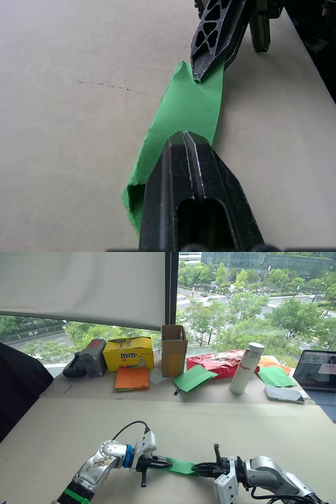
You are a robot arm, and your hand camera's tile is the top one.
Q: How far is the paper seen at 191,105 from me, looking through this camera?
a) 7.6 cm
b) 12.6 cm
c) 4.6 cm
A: b
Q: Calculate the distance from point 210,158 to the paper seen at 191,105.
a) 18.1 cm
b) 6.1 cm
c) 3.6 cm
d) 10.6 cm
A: b
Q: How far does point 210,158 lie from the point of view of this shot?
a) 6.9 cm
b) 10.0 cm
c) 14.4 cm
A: a
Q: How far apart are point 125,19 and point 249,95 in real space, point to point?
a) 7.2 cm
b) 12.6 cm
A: b
